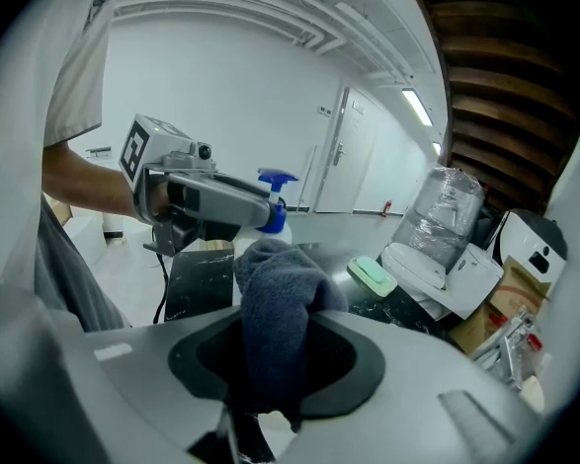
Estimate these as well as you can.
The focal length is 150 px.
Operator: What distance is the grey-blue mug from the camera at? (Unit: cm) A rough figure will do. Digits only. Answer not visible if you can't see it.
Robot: not visible
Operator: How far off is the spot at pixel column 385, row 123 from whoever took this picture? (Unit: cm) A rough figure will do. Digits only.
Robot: 210
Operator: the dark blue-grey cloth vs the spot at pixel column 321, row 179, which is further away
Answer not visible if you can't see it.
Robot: spot at pixel column 321, row 179
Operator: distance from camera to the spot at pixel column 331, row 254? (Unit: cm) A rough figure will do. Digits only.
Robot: 41
